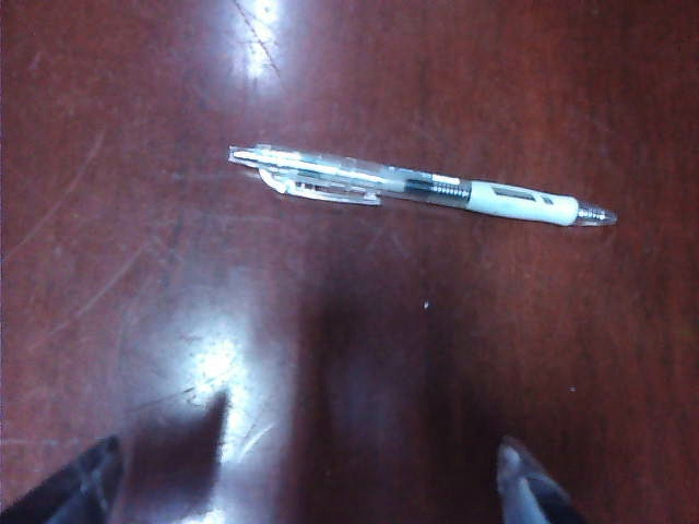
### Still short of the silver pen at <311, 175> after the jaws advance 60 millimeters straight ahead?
yes

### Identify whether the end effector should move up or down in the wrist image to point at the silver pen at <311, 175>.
up

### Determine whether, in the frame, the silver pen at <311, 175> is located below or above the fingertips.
above

